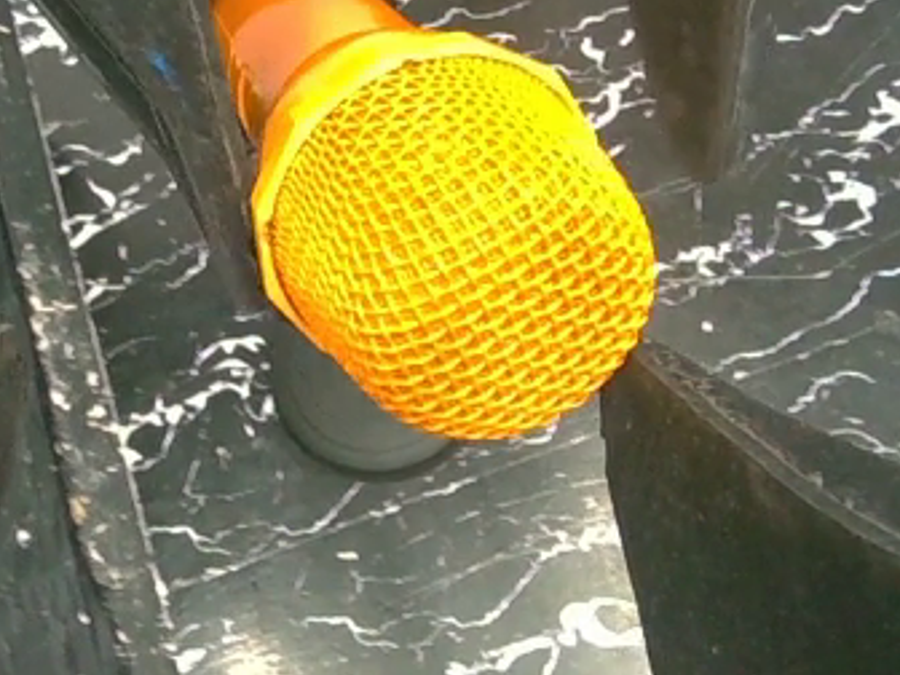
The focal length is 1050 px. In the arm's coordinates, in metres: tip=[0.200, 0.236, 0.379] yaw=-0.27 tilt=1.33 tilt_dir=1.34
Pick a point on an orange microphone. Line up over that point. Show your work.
Orange microphone: at (451, 223)
Spot straight below the gripper: (447, 612)
Error right in the picture ≈ 0.022 m
Error up in the picture ≈ 0.003 m
Picture right, in the arm's axes = (cos(yaw), sin(yaw)) = (cos(-0.27), sin(-0.27)) = (0.964, -0.267)
Picture up, in the arm's axes = (-sin(yaw), cos(yaw)) = (0.267, 0.964)
Move = error right × picture right + error up × picture up = 0.022 × (0.964, -0.267) + 0.003 × (0.267, 0.964) = (0.022, -0.003) m
Goal = tip + move = (0.200, 0.236) + (0.022, -0.003) = (0.222, 0.233) m
Distance to move = √(0.022² + (-0.003)²) = 0.022 m
Already lined up (within 0.02 m)? 0.022 ≥ 0.02, so no
